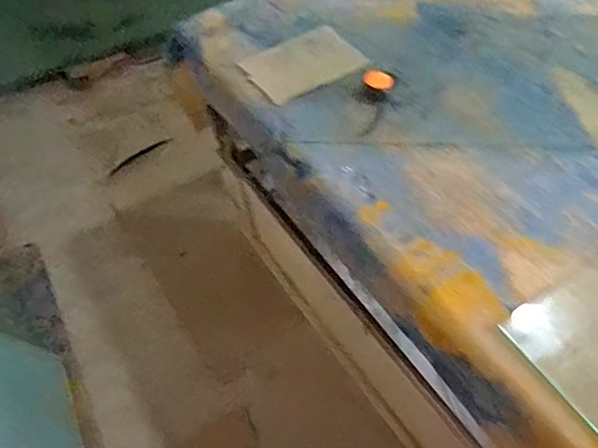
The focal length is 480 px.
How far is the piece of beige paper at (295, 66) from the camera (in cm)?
116.0
